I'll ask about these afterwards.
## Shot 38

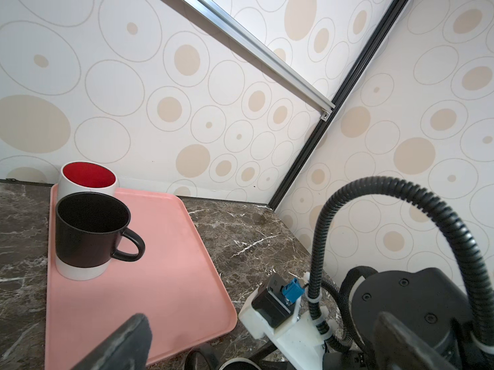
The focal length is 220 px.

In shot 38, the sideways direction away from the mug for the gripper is right.
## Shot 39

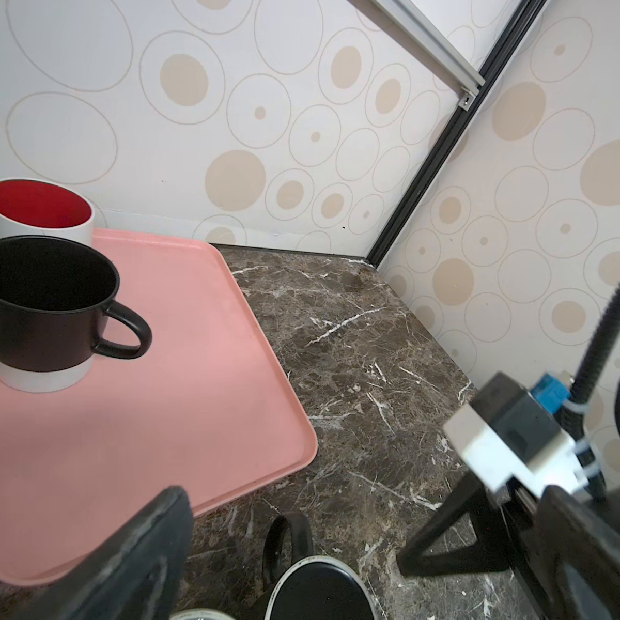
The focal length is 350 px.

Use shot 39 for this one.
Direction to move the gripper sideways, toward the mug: left.
